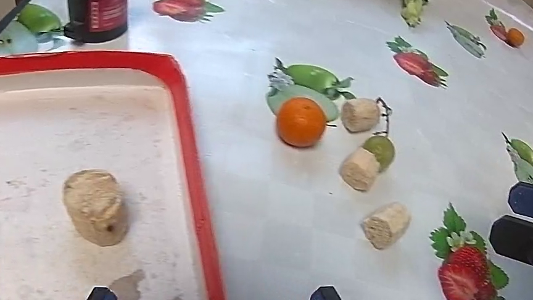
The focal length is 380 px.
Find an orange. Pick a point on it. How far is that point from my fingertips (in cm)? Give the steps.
Where the fingertips would meet: pixel (212, 295), depth ≈ 13.1 cm
Orange: pixel (301, 121), depth ≈ 25.4 cm
Ahead = object depth - fingertip depth = 25.4 - 13.1 = 12.3 cm
Right of the fingertips ≈ 6.1 cm
Down from the fingertips ≈ -8.6 cm
Straight-line distance = sqrt(ahead^2 + right^2 + down^2) = sqrt(12.3^2 + 6.1^2 + (-8.6)^2) = 16.2 cm
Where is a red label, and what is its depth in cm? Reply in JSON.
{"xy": [107, 12], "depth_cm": 29.9}
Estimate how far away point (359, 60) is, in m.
0.353
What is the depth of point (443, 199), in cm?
26.2
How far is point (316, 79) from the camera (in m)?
0.323
